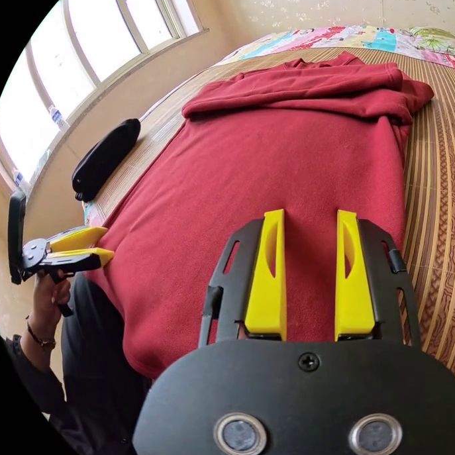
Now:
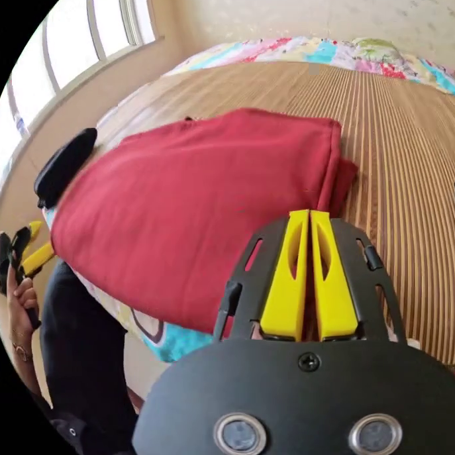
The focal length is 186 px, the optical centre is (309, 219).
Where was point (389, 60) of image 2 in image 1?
[454, 52]
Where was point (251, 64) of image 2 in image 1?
[307, 51]
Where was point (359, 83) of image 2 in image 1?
[436, 76]
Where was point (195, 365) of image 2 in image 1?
on the gripper
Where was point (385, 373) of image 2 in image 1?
on the gripper
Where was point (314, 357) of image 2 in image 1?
on the gripper
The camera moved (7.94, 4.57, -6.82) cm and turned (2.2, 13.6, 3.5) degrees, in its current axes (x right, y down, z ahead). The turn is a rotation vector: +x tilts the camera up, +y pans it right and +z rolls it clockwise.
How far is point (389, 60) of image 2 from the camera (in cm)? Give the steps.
Same point in image 1: (454, 52)
Lens distortion: too large to triangulate
Depth ≈ 83.2 cm
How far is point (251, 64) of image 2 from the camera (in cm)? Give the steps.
Same point in image 1: (307, 51)
Lens distortion: too large to triangulate
Depth ≈ 68.0 cm
